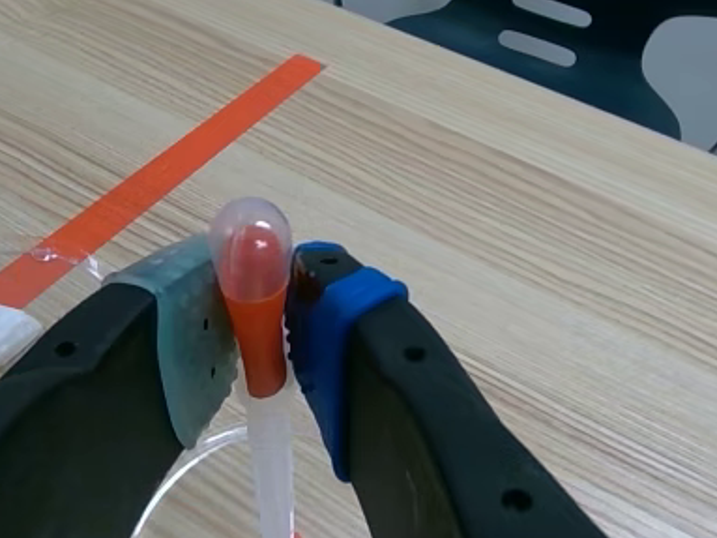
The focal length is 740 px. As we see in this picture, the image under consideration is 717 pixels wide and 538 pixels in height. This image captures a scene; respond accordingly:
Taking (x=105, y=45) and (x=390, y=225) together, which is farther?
(x=105, y=45)

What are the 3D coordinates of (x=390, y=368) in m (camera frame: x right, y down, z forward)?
(0.003, 0.011, 0.081)

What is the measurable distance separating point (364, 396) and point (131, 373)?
0.091ft

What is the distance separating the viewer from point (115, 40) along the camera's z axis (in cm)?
38.6

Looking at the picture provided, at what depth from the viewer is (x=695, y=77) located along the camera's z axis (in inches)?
49.73

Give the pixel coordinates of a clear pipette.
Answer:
[266, 443]

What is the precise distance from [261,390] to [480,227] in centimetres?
22.3

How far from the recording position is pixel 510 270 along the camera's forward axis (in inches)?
12.12

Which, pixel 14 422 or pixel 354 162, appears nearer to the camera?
pixel 14 422

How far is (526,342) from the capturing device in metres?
0.28

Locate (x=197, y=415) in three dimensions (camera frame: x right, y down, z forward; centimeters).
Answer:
(-2.4, 2.2, 11.1)

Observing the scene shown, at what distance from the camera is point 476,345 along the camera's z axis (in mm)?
278

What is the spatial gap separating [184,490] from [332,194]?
149 millimetres

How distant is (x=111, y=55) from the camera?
376 millimetres

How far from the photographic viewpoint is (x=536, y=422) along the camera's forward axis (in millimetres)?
259

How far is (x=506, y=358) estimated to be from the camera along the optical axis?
276 millimetres

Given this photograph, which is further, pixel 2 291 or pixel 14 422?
pixel 2 291

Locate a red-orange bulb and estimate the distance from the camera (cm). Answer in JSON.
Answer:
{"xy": [251, 274], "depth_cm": 9.8}

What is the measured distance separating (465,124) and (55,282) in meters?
0.21
